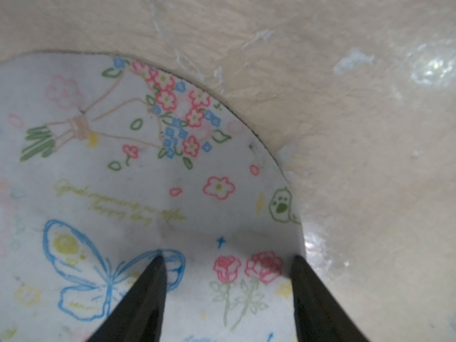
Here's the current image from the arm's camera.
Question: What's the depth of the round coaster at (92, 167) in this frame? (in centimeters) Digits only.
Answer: 8.0

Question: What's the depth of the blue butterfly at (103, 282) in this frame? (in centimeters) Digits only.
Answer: 9.2

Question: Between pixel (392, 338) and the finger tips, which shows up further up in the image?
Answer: The finger tips

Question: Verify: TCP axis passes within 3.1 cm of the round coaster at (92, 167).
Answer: No

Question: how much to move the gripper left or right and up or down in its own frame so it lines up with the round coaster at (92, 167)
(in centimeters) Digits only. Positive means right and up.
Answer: (-5.1, 4.4)

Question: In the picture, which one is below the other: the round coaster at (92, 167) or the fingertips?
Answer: The fingertips

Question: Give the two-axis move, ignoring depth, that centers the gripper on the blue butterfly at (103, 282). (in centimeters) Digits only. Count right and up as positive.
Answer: (-5.4, -0.2)

